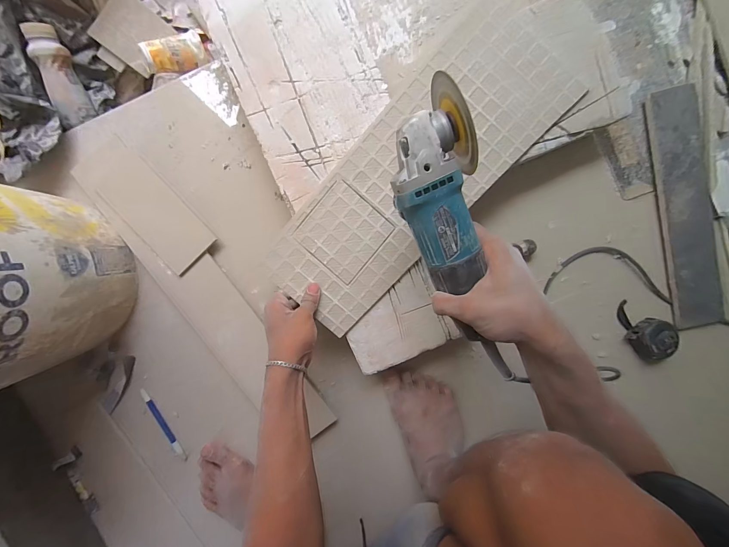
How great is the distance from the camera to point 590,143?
0.518 m

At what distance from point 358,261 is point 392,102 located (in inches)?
9.07

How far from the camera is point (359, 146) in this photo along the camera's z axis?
46.0 cm

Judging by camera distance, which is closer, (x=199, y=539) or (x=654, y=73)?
(x=654, y=73)

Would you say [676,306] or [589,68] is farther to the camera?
[676,306]

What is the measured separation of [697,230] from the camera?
1.740 ft

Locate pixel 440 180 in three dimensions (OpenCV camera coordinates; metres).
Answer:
(0.072, -0.087, 0.304)

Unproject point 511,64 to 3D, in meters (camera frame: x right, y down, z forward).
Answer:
(0.202, -0.287, 0.443)

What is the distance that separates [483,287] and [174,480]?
63.4cm

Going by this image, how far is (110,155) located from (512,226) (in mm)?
675

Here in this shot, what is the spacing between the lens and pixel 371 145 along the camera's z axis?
459mm

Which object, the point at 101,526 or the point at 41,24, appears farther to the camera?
the point at 101,526

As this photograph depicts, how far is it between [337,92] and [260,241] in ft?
0.872

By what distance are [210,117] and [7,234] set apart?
307 millimetres

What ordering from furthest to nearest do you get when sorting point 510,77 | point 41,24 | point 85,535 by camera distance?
point 85,535 → point 41,24 → point 510,77

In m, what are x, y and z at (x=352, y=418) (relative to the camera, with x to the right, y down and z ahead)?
(-0.022, 0.267, 0.592)

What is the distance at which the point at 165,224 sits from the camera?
0.531 m

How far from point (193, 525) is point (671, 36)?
1.135m

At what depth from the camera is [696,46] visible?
486mm

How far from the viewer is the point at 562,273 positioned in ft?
1.802

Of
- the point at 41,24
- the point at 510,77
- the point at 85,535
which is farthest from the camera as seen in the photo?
the point at 85,535

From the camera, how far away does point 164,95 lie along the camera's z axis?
52.1cm

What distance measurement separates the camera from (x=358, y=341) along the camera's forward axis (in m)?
0.492
